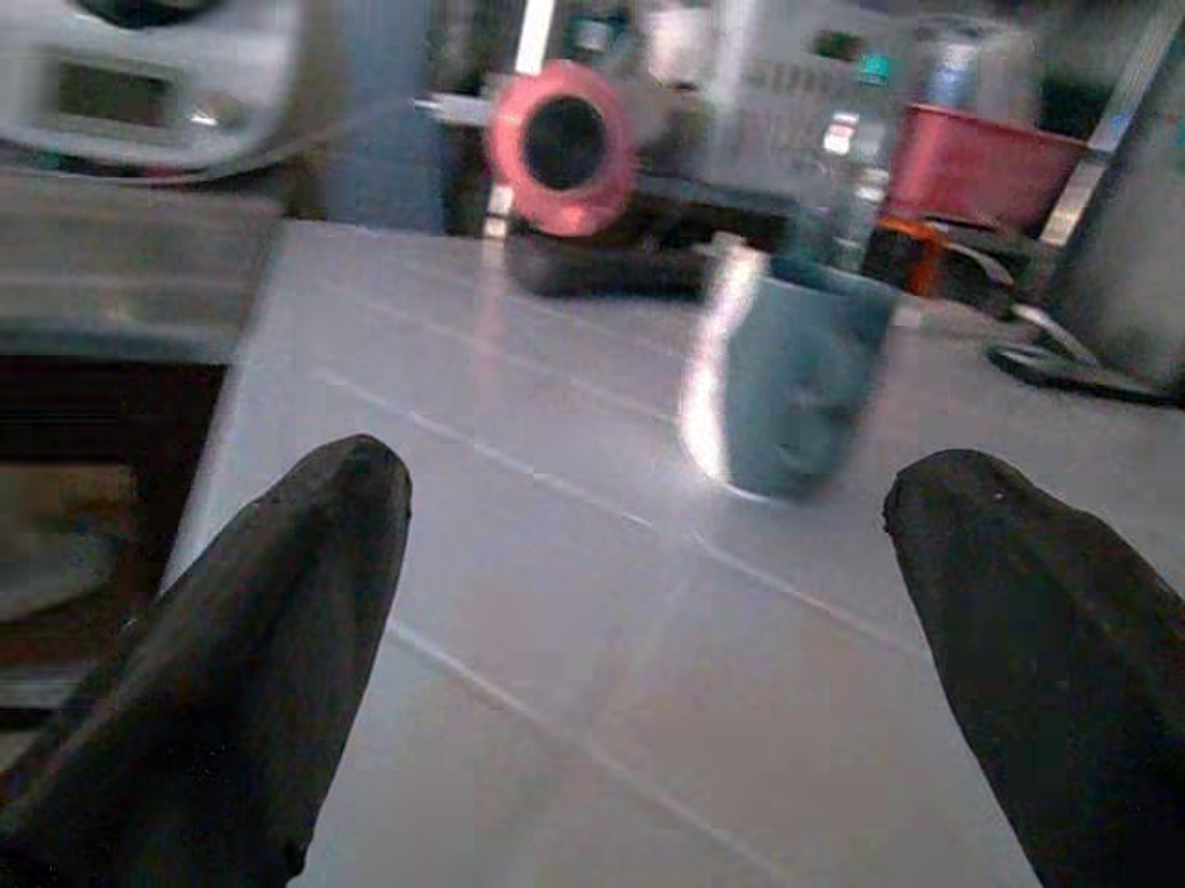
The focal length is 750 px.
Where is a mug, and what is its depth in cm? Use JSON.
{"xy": [797, 328], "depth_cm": 25.9}
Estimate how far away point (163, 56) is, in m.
0.669
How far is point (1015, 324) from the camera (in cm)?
68.1
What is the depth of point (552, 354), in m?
0.436
